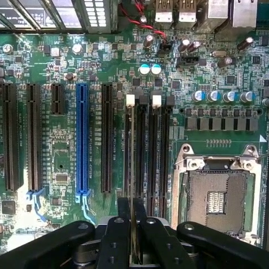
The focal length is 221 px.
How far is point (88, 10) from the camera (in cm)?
14.4
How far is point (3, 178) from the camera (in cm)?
19.3
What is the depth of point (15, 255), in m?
0.08
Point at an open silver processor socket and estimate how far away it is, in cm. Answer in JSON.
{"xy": [218, 196], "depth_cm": 19.0}
